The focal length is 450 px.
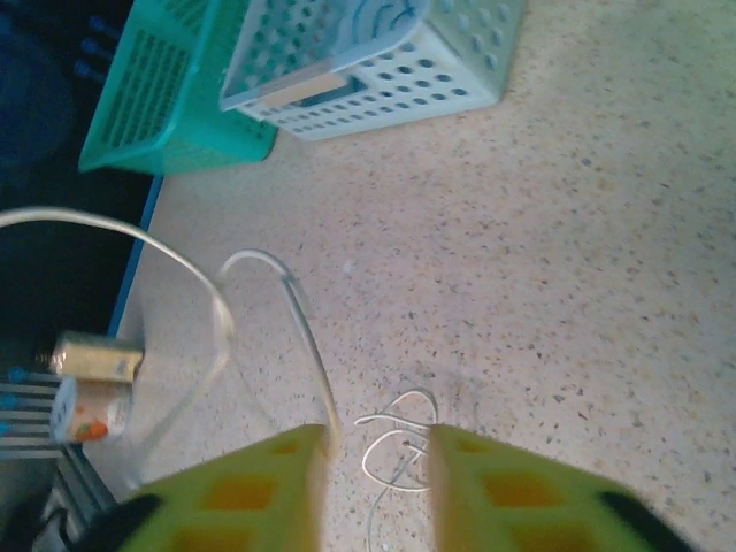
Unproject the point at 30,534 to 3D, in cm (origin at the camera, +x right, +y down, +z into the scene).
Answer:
(-48.9, 36.6, 64.4)

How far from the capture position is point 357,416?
0.278 m

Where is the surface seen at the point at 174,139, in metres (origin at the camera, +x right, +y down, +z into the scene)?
(-0.158, -0.114, 0.361)

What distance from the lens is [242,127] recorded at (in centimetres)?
40.6

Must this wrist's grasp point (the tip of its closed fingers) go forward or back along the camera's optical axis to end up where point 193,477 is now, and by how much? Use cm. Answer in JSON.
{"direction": "back", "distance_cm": 2.3}

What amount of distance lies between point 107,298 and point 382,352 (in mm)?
585

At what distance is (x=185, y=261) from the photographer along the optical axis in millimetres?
495

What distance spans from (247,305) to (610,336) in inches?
11.79

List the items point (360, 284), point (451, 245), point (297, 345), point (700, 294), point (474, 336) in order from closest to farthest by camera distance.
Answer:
1. point (700, 294)
2. point (474, 336)
3. point (451, 245)
4. point (360, 284)
5. point (297, 345)

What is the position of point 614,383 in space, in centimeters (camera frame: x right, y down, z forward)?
(10.1, 4.2, 18.5)

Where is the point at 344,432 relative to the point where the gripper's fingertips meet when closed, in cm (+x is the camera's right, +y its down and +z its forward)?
(-1.7, 6.1, 18.9)

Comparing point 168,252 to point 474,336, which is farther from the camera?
point 168,252

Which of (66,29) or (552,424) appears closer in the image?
(552,424)

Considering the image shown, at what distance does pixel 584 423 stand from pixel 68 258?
71.1 centimetres

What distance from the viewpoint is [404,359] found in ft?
0.869

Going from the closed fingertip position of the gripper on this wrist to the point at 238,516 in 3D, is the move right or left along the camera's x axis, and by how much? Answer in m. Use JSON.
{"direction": "left", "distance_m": 0.019}

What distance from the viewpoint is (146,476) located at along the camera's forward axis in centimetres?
45.5

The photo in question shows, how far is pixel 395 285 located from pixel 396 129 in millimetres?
118

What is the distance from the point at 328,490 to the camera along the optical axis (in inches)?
10.99

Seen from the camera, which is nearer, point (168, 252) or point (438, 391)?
point (438, 391)

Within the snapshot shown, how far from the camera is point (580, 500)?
62mm

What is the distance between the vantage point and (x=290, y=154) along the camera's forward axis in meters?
0.418

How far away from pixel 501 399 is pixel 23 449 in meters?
0.714

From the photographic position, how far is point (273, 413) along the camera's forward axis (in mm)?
337

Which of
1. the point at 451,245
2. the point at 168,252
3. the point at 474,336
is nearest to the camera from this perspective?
the point at 474,336

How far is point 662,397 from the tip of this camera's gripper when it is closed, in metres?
0.137

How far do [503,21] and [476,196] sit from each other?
0.097 metres
